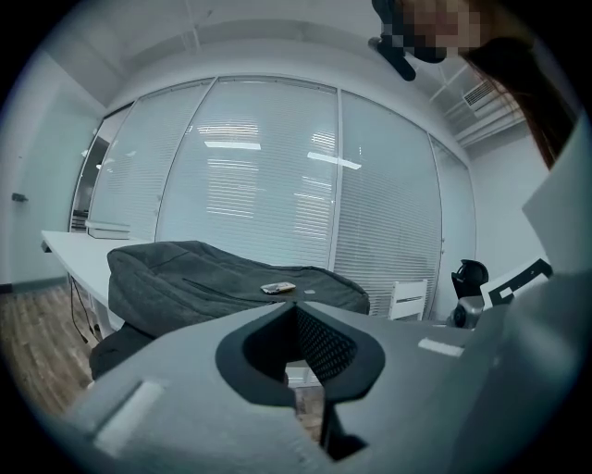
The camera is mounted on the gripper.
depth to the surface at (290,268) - 42.8 cm
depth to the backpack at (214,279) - 21.8 cm
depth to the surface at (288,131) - 81.4 cm
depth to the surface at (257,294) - 22.7 cm
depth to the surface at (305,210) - 80.0 cm
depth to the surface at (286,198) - 78.9 cm
